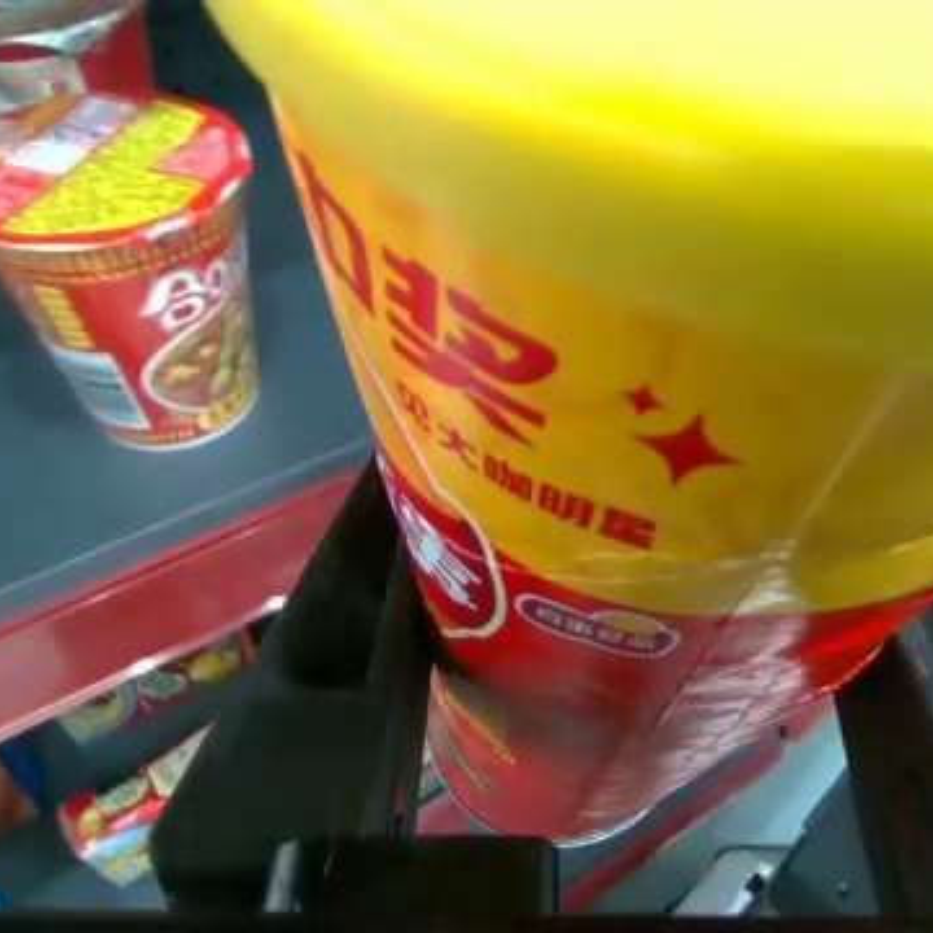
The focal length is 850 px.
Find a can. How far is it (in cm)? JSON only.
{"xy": [89, 185], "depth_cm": 25.3}
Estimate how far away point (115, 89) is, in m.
0.346
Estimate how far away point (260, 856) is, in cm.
6.5
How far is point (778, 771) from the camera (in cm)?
110.0
